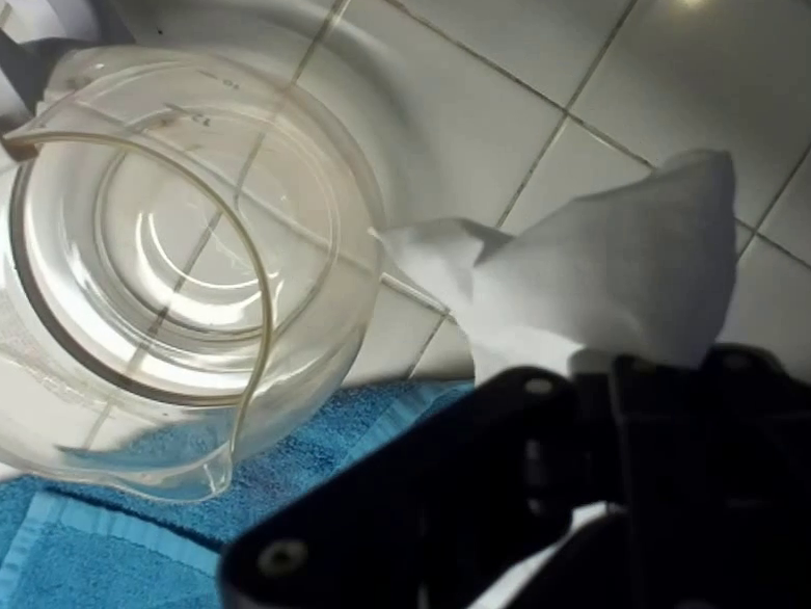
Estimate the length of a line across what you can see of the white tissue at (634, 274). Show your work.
Actual size: about 6.4 cm
Edge pixels: (456, 320), (735, 249)
Size in pixels = sqrt((735 - 456)^2 + (320 - 249)^2) = 288 px
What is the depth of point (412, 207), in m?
0.353
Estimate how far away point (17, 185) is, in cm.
33.2
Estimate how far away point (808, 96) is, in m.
0.364
